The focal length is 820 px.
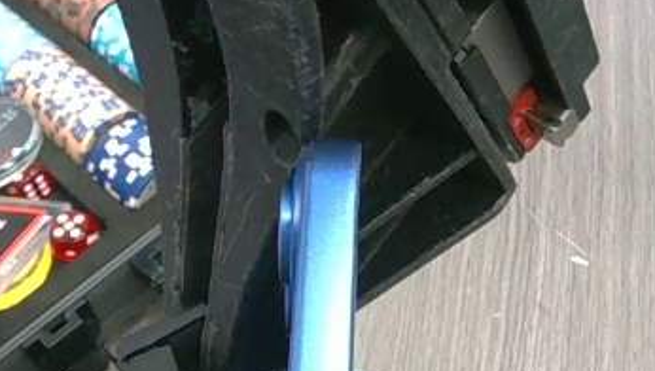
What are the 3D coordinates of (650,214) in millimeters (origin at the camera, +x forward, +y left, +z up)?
(432, -170, -16)

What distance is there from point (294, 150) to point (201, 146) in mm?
32

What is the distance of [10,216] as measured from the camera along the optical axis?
37.8 cm

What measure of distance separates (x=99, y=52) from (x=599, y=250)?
0.280 m

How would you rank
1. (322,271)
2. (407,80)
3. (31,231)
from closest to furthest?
(322,271)
(407,80)
(31,231)

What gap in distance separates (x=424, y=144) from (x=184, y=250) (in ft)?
0.176

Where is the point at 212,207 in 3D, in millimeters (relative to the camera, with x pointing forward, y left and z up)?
(166, 23, -5)

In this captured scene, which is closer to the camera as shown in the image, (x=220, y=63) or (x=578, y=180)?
(x=220, y=63)

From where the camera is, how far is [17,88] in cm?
41.7

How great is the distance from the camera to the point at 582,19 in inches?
5.66

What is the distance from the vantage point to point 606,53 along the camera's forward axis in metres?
0.508

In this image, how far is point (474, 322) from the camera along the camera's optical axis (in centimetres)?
39.5

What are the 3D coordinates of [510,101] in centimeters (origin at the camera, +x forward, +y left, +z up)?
(15.5, -3.4, 1.5)

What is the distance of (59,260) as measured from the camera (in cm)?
38.1

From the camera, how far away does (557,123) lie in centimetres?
16.3

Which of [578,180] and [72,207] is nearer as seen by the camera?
[72,207]

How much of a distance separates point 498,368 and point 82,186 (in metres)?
0.215

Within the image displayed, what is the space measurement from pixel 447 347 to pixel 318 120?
0.937 feet

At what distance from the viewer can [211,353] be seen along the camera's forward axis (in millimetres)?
164

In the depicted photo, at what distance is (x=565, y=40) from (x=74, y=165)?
11.89 inches

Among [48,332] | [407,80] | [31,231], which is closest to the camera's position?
[407,80]

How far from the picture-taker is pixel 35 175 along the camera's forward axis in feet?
1.286
